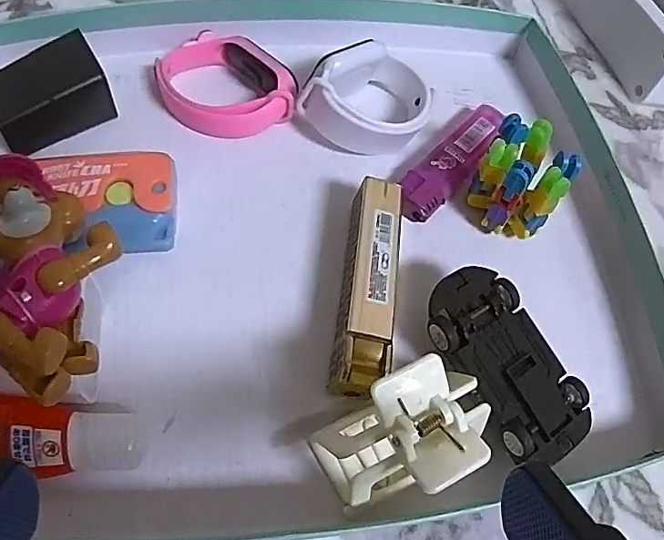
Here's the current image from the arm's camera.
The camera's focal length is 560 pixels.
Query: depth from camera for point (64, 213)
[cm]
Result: 16.4
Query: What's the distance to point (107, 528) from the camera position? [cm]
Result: 16.0
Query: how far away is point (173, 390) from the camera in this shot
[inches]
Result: 7.3
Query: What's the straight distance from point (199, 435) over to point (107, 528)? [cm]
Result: 4.6
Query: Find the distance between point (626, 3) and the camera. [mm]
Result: 298
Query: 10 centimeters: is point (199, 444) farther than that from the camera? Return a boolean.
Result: True
